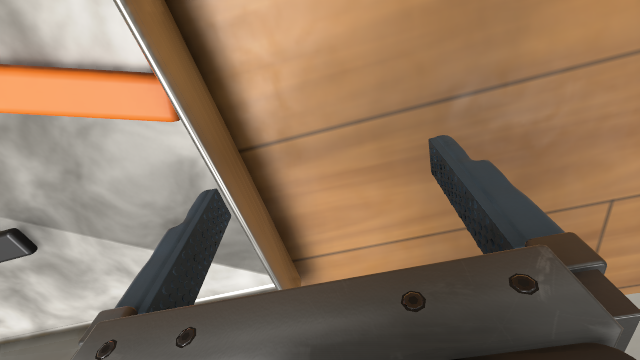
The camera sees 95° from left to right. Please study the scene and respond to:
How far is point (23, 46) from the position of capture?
0.179 metres

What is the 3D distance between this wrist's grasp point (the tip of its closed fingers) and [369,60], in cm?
8.8

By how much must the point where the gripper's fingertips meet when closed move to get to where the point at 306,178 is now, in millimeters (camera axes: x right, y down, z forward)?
(-12, -1, 78)

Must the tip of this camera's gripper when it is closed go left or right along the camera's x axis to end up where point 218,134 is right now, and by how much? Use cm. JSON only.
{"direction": "left", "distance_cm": 6.7}

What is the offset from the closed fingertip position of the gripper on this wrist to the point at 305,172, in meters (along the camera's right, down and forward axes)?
(-0.012, -0.006, 0.075)

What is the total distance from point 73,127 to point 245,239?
15.0 centimetres

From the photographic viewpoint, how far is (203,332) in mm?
66

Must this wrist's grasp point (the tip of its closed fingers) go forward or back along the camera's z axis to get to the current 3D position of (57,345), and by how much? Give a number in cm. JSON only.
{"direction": "forward", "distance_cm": 15.8}

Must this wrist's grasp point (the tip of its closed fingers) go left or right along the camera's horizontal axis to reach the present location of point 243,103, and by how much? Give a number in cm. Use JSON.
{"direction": "left", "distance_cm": 5.4}

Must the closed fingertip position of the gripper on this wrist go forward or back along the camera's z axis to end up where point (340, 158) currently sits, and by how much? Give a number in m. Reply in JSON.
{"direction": "forward", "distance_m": 0.069}

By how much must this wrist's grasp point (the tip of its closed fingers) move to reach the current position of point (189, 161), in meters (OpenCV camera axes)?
(-0.099, -0.014, 0.065)

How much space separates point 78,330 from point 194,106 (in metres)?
0.323

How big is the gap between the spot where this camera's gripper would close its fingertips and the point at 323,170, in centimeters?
7.5

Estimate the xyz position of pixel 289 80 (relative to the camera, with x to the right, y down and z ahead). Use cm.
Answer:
(-2.0, -6.6, 19.4)

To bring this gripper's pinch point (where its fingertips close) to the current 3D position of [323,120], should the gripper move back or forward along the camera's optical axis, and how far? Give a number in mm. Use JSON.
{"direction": "forward", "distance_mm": 53}

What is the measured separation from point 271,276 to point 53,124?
0.618 feet

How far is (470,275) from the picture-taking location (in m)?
0.060

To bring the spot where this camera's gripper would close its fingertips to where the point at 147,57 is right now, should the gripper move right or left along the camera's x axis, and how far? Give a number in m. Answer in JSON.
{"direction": "left", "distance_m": 0.086}

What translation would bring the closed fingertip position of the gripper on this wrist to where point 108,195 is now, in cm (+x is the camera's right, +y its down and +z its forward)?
(-17.1, 1.2, 8.1)

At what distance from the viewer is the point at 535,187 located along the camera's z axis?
236 mm
